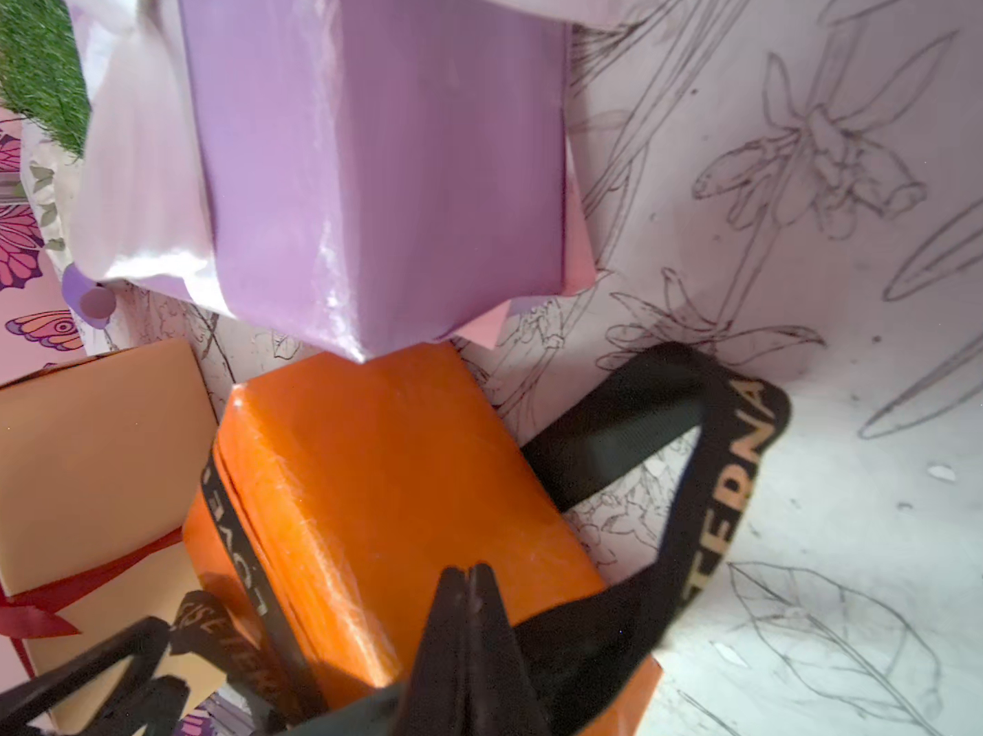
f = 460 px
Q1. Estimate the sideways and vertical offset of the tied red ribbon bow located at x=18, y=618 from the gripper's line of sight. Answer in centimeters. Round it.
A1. 26cm left, 18cm down

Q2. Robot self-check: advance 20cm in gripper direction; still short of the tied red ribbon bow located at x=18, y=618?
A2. no

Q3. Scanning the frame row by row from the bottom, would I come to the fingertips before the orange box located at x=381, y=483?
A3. yes

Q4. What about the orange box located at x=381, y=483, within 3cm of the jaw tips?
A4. no

